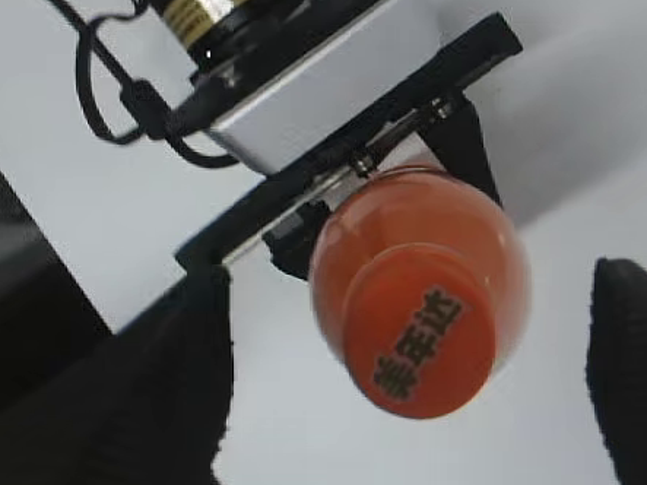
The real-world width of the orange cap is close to 3.0cm.
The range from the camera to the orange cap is 13.8cm.
